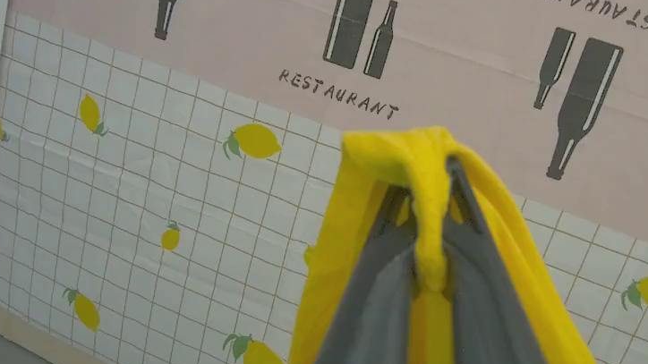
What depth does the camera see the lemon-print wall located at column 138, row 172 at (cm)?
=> Around 73.6 centimeters.
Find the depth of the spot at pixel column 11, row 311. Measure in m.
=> Depth: 0.916 meters.
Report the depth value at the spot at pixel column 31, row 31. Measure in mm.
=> I'd say 743 millimeters.
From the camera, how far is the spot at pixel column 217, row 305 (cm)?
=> Depth: 74.5 centimeters.
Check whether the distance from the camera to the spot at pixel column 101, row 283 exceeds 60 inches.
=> no
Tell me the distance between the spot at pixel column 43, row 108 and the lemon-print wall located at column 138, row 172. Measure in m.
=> Close to 0.192 meters.
